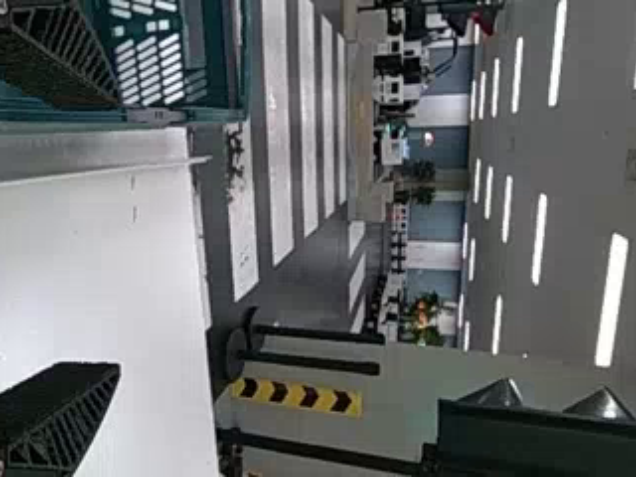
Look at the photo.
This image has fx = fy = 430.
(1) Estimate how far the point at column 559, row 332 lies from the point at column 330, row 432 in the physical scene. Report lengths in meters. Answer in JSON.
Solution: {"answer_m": 3.70}
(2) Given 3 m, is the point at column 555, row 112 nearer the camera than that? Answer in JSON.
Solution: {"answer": false}
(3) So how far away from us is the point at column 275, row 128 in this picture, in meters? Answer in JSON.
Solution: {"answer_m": 3.24}
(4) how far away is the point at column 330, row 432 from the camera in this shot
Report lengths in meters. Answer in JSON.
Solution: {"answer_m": 2.52}
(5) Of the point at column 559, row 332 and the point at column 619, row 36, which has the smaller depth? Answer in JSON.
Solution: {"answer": "point at column 619, row 36"}
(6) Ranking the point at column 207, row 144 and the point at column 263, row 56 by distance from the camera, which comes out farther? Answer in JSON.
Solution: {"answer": "point at column 263, row 56"}
